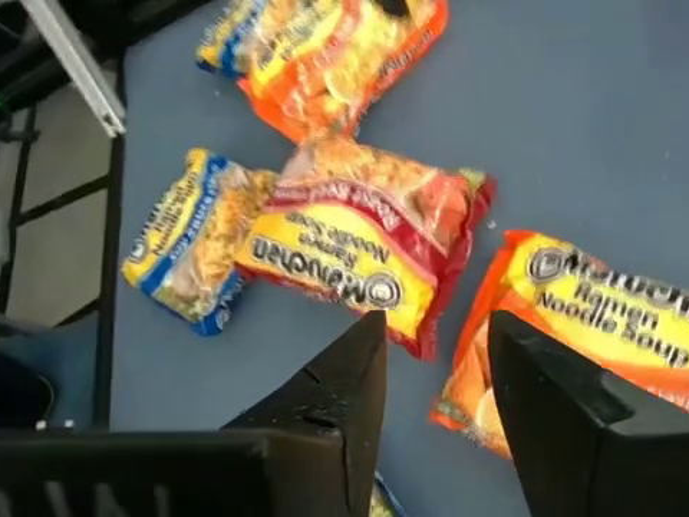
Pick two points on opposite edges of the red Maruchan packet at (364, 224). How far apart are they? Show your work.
Actual size: about 12.4 cm
Endpoints: (277, 183), (461, 270)
Size in pixels = sqrt((461 - 277)^2 + (270 - 183)^2) = 204 px
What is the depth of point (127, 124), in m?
0.462
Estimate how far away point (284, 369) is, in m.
0.312
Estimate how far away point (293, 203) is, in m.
0.281
